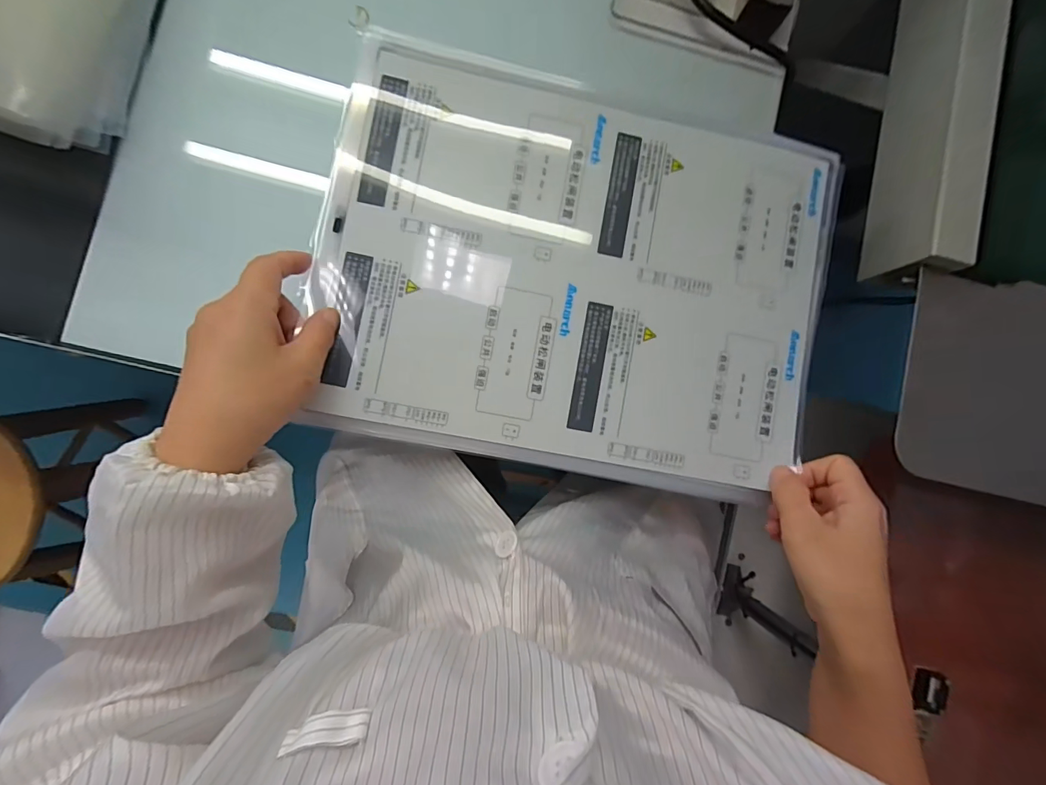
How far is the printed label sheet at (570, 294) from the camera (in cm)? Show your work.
Opposite edges: (320, 221), (819, 315)
Actual span ≈ 38.7 cm
Span in pixels = sqrt((819 - 320)^2 + (315 - 221)^2) = 508 px
Focal length ≈ 450 px
Depth = focal length * actual span / span in pixels = 450 * 38.7 / 508 = 34.3 cm
